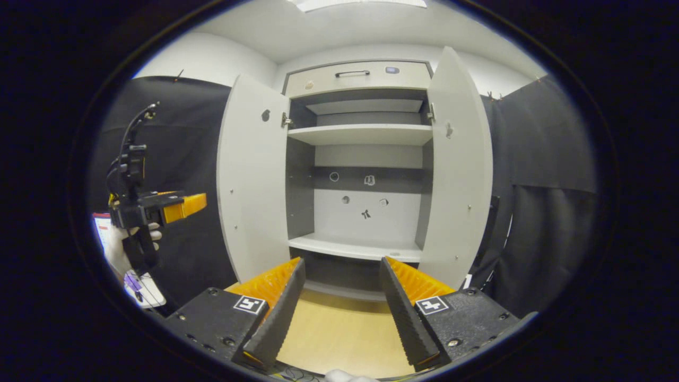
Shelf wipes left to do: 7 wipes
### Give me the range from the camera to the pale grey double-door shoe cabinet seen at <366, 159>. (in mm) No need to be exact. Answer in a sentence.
From the lens, the pale grey double-door shoe cabinet seen at <366, 159> is about 766mm away.

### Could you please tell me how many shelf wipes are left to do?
7 wipes

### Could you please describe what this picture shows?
A wide-angle view from a gripper with black and orange jaws shows a pale cabinet standing open, with dark curtains on both sides and another gripper at the left.

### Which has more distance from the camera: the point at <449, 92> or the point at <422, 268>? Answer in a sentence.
Looking at the point at <422, 268> and the point at <449, 92>, the one further back is the point at <422, 268>.

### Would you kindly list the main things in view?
Cabinet, shelves, drawer, gripper jaws, dark curtains, another gripper

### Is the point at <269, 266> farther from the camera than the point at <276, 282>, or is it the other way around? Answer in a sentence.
Out of the point at <269, 266> and the point at <276, 282>, the one further from the camera is the point at <269, 266>.

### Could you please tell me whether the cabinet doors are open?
Yes, both cabinet doors are open.

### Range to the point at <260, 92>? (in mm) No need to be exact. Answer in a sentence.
The estimated depth of the point at <260, 92> from the camera is 387mm.

